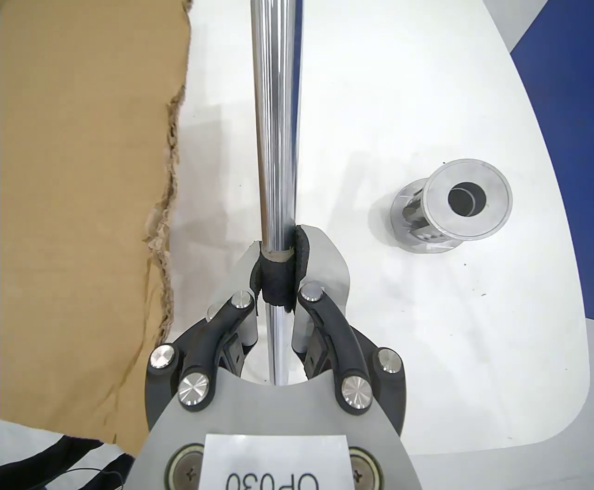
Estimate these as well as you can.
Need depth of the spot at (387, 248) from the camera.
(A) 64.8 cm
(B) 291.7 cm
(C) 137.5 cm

(A)

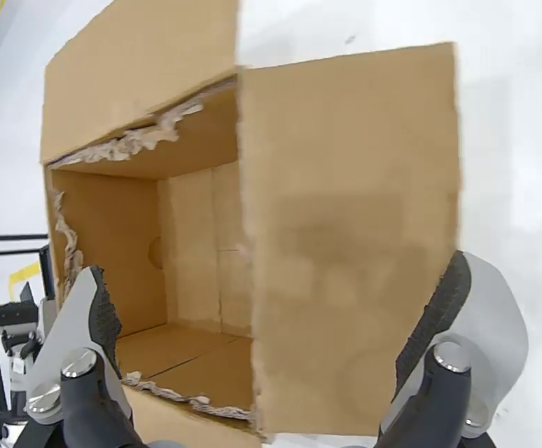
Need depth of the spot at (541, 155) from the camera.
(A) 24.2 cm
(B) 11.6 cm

(A)

